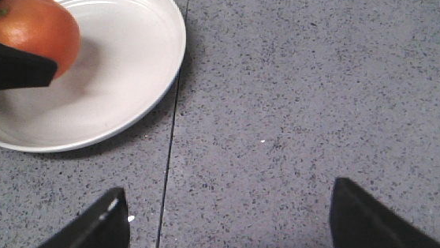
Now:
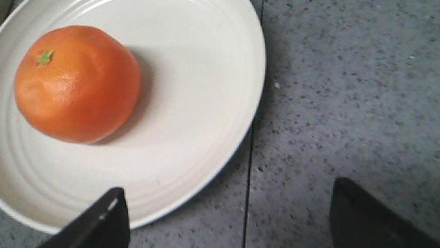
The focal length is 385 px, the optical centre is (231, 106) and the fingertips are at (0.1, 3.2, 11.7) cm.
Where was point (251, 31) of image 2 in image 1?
[177, 24]
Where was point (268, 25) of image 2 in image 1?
[190, 26]
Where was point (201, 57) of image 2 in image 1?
[140, 44]
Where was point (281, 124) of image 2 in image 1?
[198, 86]
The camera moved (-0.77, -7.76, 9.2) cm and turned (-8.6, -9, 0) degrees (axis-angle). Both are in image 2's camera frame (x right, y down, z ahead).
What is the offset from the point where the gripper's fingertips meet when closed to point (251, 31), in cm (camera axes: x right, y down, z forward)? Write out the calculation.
Same point in image 1: (177, 24)
Lens distortion: small
With the camera's turn undone = (177, 24) rotated by (8.6, 9, 0) degrees = (237, -38)
Shift in y = -38 - 31 = -69 px
Pixels from centre = -38 - 106 = -144 px
Depth = (focal length · move down - pixels from centre · move ahead) / shift = (385 · (-7.76) - (-144) · 9.2) / (-69) = (-2987.6 - (-1324.8)) / (-69) = -1662.8 / (-69) = 24.1 cm
Right of the camera = (x - centre x) · depth / focal length = (251 - 231) · 24.1 / 385 = 1.3 cm
Down from the camera = (y - centre y) · depth / focal length = (31 - 106) · 24.1 / 385 = -4.7 cm
From the fingertips = (right, down, depth) - fingertips = (1.3, -4.7, 24.1) - (0.1, 3.2, 11.7) = (1.2, -7.9, 12.4) cm
Is that point where the fingertips would close? no
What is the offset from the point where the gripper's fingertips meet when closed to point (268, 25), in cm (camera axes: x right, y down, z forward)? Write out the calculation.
Same point in image 1: (190, 26)
Lens distortion: small
With the camera's turn undone = (190, 26) rotated by (8.6, 9, 0) degrees = (250, -36)
Shift in y = -36 - 25 = -61 px
Pixels from centre = -36 - 106 = -142 px
Depth = (focal length · move down - pixels from centre · move ahead) / shift = (385 · (-7.76) - (-142) · 9.2) / (-61) = (-2987.6 - (-1306.4)) / (-61) = -1681.2 / (-61) = 27.6 cm
Right of the camera = (x - centre x) · depth / focal length = (268 - 231) · 27.6 / 385 = 2.7 cm
Down from the camera = (y - centre y) · depth / focal length = (25 - 106) · 27.6 / 385 = -5.8 cm
From the fingertips = (right, down, depth) - fingertips = (2.7, -5.8, 27.6) - (0.1, 3.2, 11.7) = (2.6, -9.0, 15.9) cm
Is that point where the fingertips would close? no
